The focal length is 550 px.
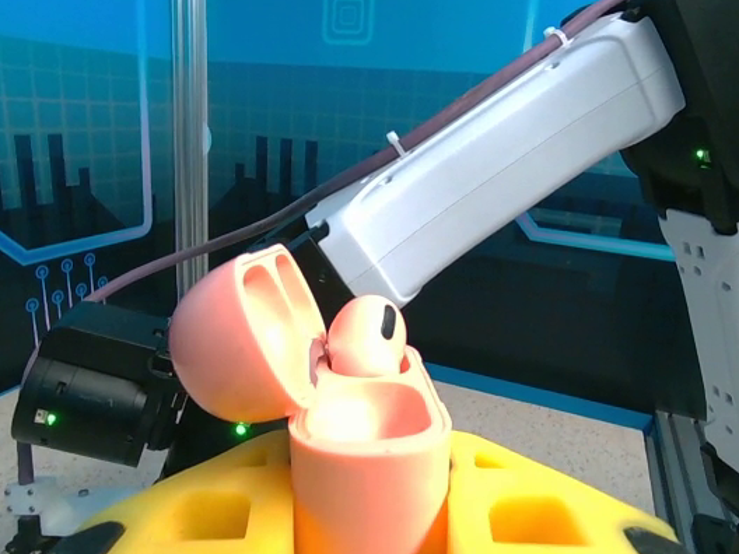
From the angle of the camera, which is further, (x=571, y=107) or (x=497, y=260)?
(x=497, y=260)

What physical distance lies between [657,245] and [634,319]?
0.323ft

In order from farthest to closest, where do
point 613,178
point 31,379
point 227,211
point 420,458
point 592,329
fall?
point 227,211 → point 592,329 → point 613,178 → point 31,379 → point 420,458

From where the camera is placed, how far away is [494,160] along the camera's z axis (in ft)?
0.815

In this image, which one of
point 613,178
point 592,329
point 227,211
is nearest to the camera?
point 613,178

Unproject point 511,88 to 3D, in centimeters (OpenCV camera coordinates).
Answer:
(6.6, -8.8, 25.2)

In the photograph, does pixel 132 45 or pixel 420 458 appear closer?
pixel 420 458

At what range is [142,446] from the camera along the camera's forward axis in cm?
25.5

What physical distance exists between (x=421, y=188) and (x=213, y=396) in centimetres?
18.5

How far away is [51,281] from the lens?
2.283 feet

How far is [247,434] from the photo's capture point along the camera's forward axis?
26.4 cm

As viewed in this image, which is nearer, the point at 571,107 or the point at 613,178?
the point at 571,107

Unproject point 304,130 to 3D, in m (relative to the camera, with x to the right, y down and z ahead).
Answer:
(-0.096, -0.217, 0.802)

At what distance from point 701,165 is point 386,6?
21.90 inches

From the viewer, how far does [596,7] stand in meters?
0.268

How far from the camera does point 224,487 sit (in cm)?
7.3

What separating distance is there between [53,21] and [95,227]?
0.262 meters

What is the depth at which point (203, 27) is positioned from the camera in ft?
2.659

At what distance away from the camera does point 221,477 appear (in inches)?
2.93

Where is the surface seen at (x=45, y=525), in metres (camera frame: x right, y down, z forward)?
(-0.172, 0.132, 0.287)

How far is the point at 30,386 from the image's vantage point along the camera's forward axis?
24.0 centimetres

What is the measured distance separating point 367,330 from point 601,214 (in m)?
0.665

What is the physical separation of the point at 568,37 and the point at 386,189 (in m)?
0.122
